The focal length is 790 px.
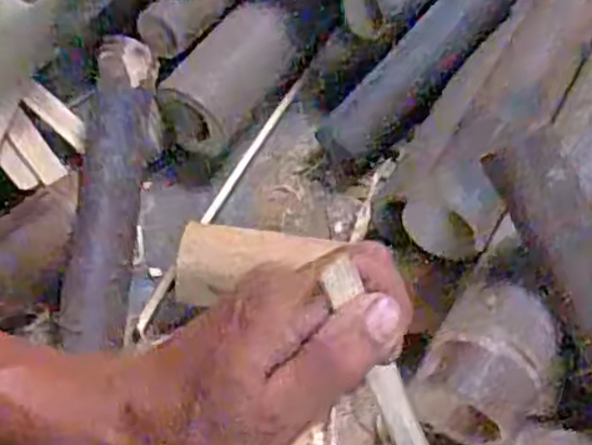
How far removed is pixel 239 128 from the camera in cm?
76.3

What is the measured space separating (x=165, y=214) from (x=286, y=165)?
12.5 centimetres

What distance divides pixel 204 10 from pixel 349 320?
0.54m

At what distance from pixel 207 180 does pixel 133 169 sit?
7.0cm

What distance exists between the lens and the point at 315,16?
2.523ft

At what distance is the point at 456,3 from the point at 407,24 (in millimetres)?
51

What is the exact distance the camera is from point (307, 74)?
0.77 m

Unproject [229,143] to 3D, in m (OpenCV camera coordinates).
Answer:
(-0.062, -0.074, 0.759)

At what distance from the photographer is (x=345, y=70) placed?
776 millimetres

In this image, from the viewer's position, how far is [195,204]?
757mm

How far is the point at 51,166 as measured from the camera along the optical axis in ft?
2.34

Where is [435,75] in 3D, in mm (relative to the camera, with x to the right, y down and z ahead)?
(136, -142, 768)

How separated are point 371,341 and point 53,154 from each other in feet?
1.64

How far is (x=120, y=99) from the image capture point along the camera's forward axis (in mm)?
724

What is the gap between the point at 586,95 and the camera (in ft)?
2.10

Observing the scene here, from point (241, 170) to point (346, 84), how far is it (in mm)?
133

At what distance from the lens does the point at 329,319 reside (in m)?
0.29

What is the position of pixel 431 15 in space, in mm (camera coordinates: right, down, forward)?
(132, -199, 766)
